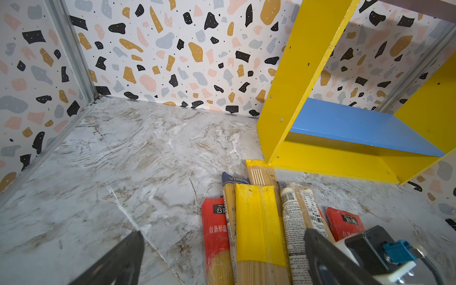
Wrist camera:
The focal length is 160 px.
The red pack near (214, 218) width? -> 5 cm
Which sits further from the lens, the red pack near (214, 218) or the blue board near (328, 120)? -> The blue board
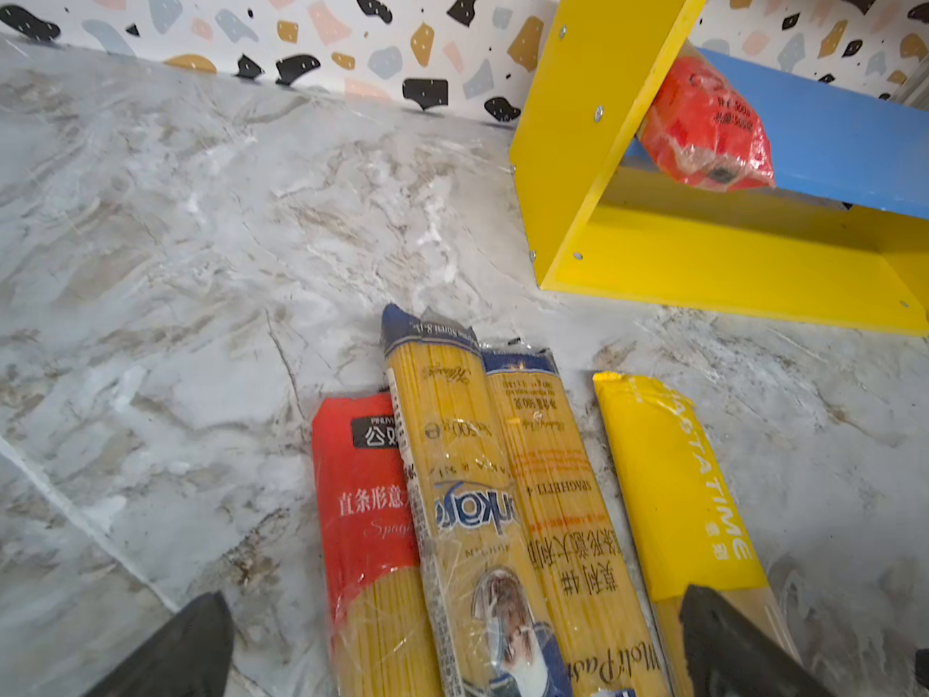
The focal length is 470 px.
The red-ended pasta bag near (705, 138) width? -> 8 cm
